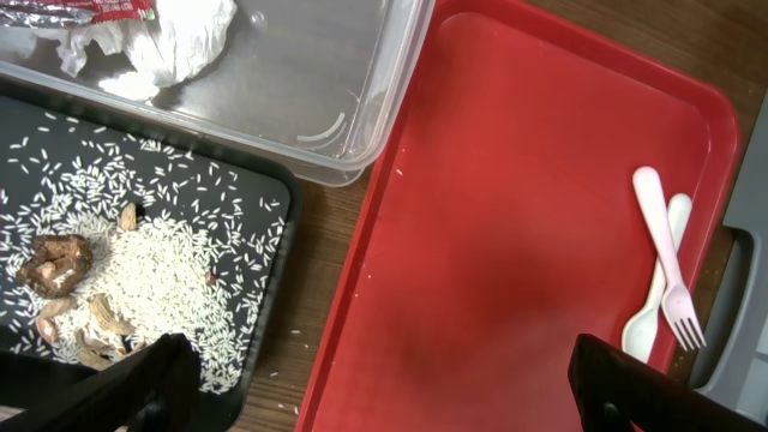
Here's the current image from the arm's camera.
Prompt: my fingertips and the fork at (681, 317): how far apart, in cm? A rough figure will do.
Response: Around 35cm, I'd say.

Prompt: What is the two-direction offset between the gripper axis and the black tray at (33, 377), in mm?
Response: Shift 233mm left and 136mm down.

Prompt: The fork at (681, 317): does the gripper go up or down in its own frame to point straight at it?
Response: Go down.

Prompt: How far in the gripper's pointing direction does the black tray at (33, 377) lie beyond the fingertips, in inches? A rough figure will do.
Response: It's 4in.

